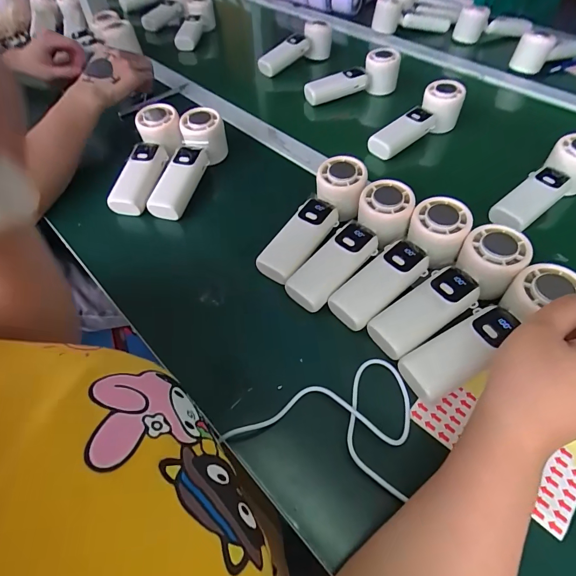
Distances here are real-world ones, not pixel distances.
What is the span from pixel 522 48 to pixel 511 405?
74.1 cm

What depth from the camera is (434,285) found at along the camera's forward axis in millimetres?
327

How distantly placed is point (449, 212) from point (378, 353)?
16.0 cm

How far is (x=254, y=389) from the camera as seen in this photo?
303mm

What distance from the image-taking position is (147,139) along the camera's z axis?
0.473 meters

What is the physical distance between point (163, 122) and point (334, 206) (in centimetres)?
26.5

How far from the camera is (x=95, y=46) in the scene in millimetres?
714

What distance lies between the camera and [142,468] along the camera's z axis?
0.173m

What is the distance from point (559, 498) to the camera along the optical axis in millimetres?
253

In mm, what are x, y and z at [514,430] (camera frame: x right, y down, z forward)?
(130, 82, 204)

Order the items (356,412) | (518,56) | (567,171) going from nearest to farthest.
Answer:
(356,412)
(567,171)
(518,56)

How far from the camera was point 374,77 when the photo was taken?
1.999 feet

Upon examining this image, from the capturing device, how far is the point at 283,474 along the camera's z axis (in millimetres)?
302

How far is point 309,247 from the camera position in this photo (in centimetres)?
36.7

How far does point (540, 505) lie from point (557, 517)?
1.1 centimetres

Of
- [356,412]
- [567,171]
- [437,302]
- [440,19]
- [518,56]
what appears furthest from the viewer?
[440,19]

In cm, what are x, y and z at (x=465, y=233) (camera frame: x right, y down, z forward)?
(17.1, -5.3, 34.1)

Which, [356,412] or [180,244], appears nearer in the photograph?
[356,412]

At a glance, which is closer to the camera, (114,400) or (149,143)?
(114,400)

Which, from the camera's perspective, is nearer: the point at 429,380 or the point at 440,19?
the point at 429,380

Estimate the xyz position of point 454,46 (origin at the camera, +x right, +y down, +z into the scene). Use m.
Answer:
(0.373, -0.543, 0.797)

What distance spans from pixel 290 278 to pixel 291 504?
19.8 centimetres

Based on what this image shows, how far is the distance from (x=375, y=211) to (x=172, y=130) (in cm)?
29.2
